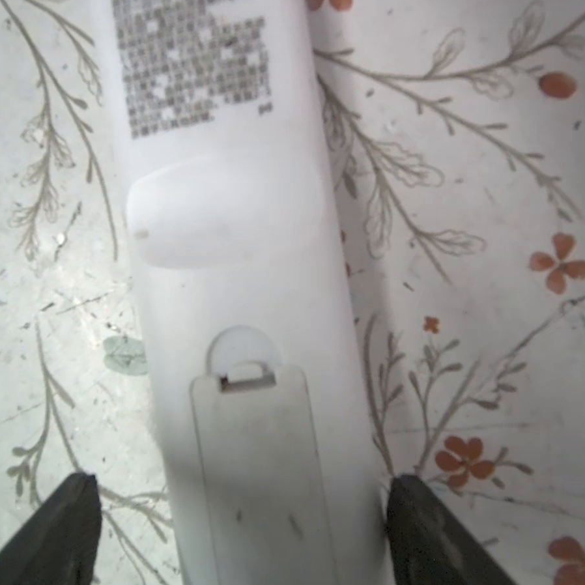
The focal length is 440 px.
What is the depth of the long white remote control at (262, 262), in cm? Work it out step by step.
Real span ≈ 4.6 cm
Opposite edges: (134, 282), (341, 250)
Apparent span = √((341 − 134)² + (282 − 250)²) = 209 px
Distance = focal length × real span / apparent span = 440 × 4.6 / 209 = 9.7 cm
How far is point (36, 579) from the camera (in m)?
0.068
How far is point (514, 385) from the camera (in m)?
0.105
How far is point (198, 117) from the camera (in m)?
0.093
